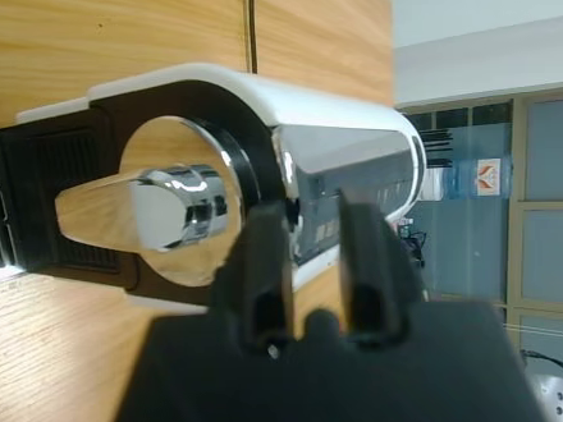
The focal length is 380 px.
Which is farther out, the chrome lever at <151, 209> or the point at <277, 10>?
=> point at <277, 10>
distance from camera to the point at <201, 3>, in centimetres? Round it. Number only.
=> 39
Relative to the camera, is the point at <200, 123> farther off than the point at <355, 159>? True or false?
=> False
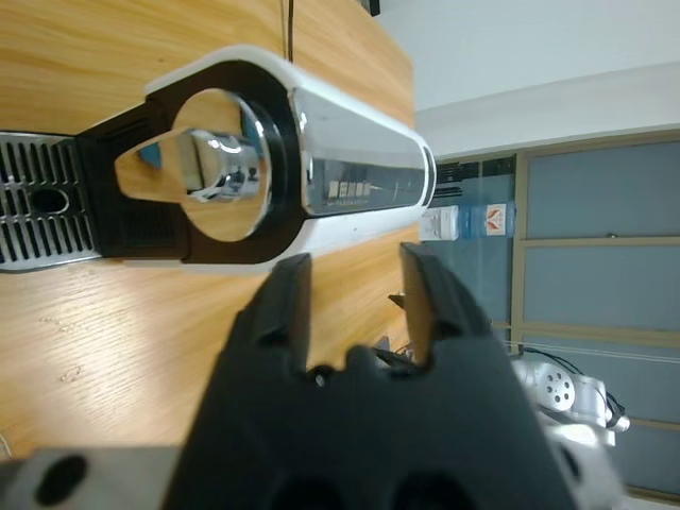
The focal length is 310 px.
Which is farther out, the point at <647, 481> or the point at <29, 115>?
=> point at <647, 481>
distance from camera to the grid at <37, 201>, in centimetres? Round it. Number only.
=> 19
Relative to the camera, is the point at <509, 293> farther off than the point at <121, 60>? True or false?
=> True
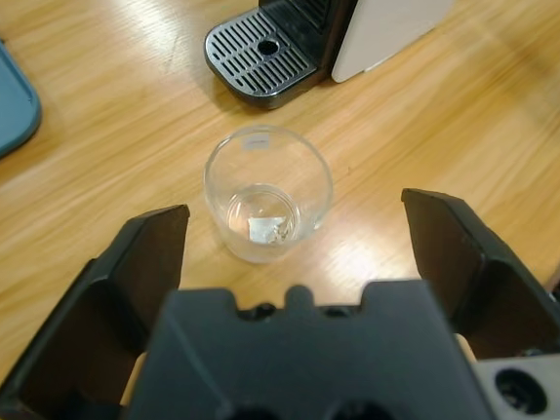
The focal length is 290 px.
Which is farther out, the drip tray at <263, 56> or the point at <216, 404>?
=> drip tray at <263, 56>
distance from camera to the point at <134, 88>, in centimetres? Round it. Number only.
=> 26
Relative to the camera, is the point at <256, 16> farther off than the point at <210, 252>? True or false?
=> True
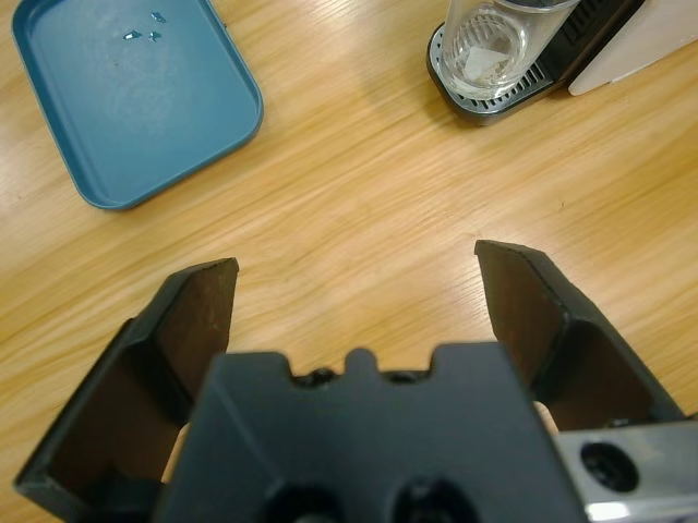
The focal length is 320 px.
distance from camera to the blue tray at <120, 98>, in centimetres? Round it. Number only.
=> 28
